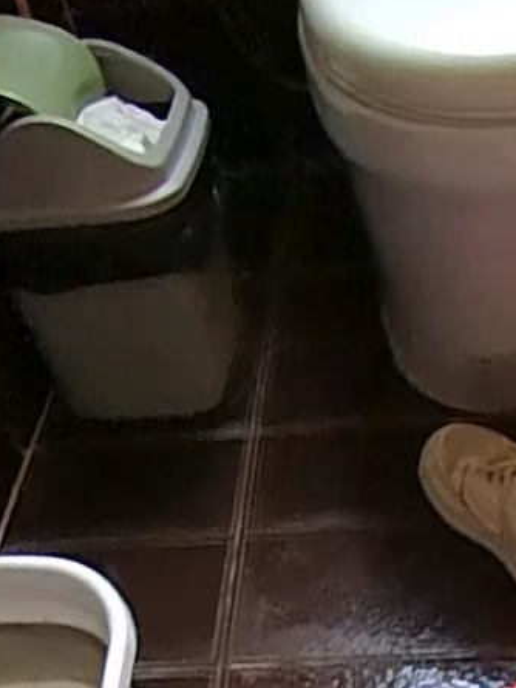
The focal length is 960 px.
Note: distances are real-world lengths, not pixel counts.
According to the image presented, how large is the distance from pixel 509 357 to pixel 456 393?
0.086 metres

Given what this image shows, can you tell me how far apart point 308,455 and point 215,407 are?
0.137 m

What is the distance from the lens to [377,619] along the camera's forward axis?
872 millimetres

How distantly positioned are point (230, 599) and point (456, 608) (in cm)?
21.8

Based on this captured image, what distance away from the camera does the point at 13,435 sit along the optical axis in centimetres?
115.9

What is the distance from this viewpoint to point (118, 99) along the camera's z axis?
43.32 inches

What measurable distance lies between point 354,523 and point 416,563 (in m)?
0.089

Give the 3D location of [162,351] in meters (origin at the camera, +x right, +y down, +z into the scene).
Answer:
(-0.106, 0.010, 1.105)

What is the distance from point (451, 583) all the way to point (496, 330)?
25.3 cm

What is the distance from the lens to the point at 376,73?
78.5 cm

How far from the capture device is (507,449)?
872 millimetres

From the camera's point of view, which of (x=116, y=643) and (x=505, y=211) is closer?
(x=116, y=643)

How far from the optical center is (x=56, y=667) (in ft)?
2.659

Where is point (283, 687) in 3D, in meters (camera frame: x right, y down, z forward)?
(0.023, 0.307, 0.841)

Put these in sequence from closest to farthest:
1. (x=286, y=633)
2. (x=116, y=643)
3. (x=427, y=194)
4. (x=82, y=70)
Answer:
(x=116, y=643)
(x=427, y=194)
(x=286, y=633)
(x=82, y=70)

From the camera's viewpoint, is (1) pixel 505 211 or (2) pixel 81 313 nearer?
(1) pixel 505 211

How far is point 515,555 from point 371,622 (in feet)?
0.479

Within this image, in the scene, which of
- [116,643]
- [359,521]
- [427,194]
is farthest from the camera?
[359,521]

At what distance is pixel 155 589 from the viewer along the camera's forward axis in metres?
1.045

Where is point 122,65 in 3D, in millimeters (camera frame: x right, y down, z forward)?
(-147, -306, 1111)

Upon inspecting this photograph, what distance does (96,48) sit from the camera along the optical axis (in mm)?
1106

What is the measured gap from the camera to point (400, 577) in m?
0.900

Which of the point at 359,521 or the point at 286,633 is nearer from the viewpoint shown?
the point at 286,633
